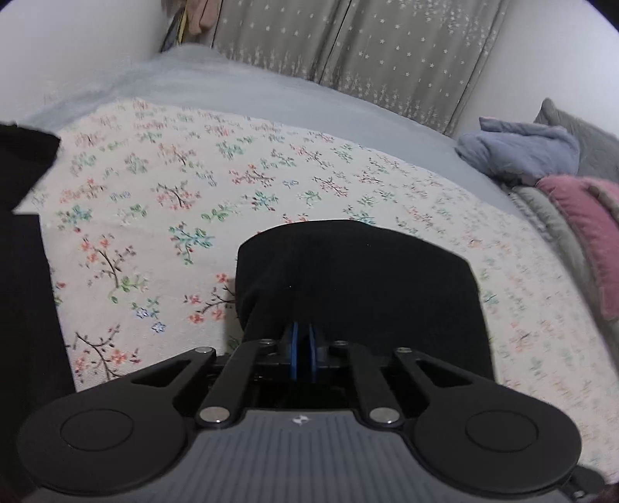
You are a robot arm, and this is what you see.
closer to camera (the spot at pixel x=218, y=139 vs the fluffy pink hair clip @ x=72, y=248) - not in view
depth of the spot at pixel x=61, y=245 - 20 cm
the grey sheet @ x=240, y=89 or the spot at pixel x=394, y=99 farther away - the spot at pixel x=394, y=99
